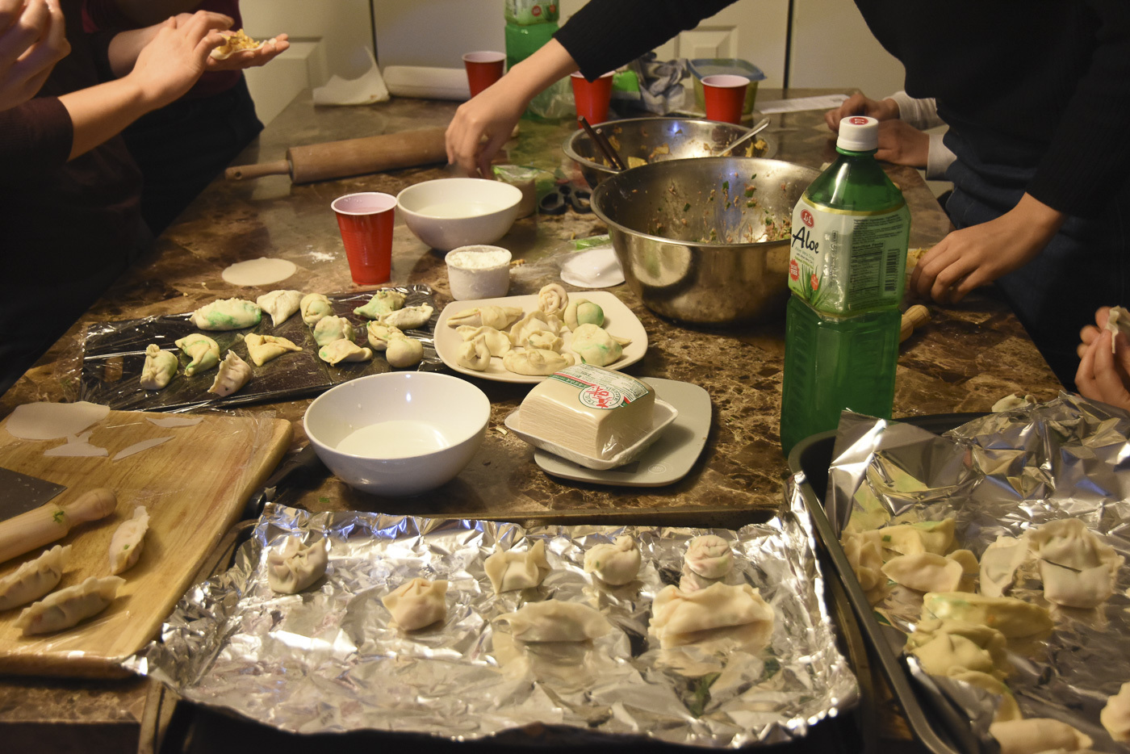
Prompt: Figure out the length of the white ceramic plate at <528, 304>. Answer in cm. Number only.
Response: 21.6

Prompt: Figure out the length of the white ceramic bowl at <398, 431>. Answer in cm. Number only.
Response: 15.9

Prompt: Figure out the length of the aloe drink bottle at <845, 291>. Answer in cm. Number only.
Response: 25.1

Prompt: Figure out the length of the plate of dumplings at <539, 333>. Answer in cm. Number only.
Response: 21.6

